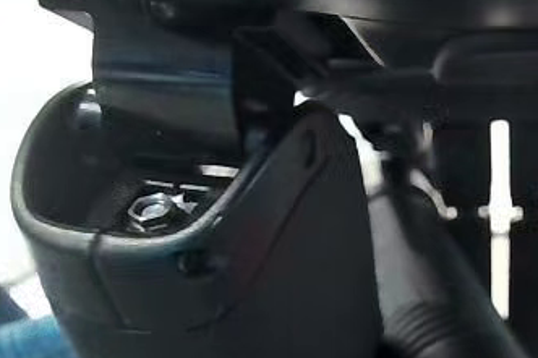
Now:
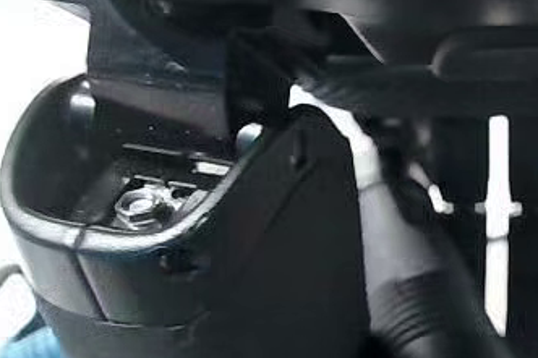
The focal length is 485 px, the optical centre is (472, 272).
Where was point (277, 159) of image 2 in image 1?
on the gripper
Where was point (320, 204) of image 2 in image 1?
on the gripper
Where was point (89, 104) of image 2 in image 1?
on the gripper
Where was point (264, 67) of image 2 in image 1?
on the gripper
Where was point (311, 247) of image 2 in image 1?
on the gripper
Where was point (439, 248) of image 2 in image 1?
on the gripper
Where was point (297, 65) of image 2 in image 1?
on the gripper
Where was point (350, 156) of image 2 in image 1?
on the gripper
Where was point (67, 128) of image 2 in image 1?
on the gripper
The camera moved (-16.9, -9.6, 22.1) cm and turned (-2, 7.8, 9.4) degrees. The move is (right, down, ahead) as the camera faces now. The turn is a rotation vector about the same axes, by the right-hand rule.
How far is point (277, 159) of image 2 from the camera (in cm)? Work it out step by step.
Same point in image 1: it moves with the camera, so can't triangulate
Depth ~ 6.3 cm
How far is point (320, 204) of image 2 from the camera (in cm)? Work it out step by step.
Same point in image 1: it moves with the camera, so can't triangulate
Depth ~ 7.1 cm
